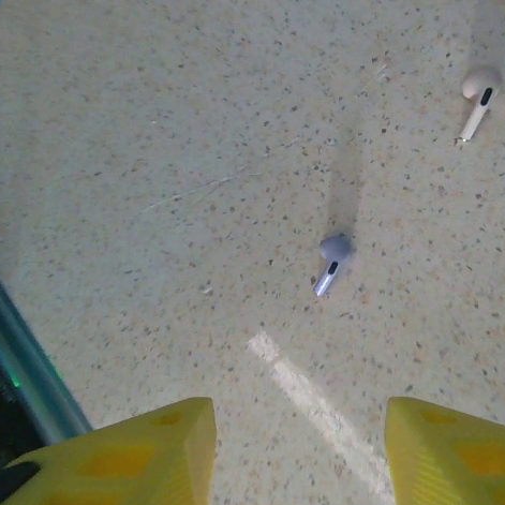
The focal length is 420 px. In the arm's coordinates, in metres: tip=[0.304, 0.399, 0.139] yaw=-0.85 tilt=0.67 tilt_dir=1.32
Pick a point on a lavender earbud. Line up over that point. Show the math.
Lavender earbud: at (329, 261)
Where the gripper would land: (402, 348)
Offset right in the picture ≈ -0.032 m
Offset up in the picture ≈ 0.044 m
Picture right, in the arm's axes = (cos(yaw), sin(yaw)) = (cos(-0.85), sin(-0.85)) = (0.660, -0.751)
Picture up, in the arm's axes = (-sin(yaw), cos(yaw)) = (0.751, 0.660)
Move = offset right × picture right + offset up × picture up = -0.032 × (0.660, -0.751) + 0.044 × (0.751, 0.660) = (0.012, 0.053) m
Target = tip + move = (0.304, 0.399) + (0.012, 0.053) = (0.316, 0.452) m
Length of the move = √(0.012² + 0.053²) = 0.054 m
Lined up to begin with (within 0.02 m)? 0.054 ≥ 0.02, so no
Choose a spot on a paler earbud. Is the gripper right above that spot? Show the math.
Paler earbud: at (476, 94)
Where the gripper would land: (402, 348)
Offset right in the picture ≈ 0.039 m
Offset up in the picture ≈ 0.116 m
Picture right, in the arm's axes = (cos(yaw), sin(yaw)) = (cos(-0.85), sin(-0.85)) = (0.660, -0.751)
Picture up, in the arm's axes = (-sin(yaw), cos(yaw)) = (0.751, 0.660)
Move = offset right × picture right + offset up × picture up = 0.039 × (0.660, -0.751) + 0.116 × (0.751, 0.660) = (0.113, 0.047) m
Target = tip + move = (0.304, 0.399) + (0.113, 0.047) = (0.417, 0.446) m
Length of the move = √(0.113² + 0.047²) = 0.122 m
Lined up (within 0.02 m)? 0.122 ≥ 0.02, so no
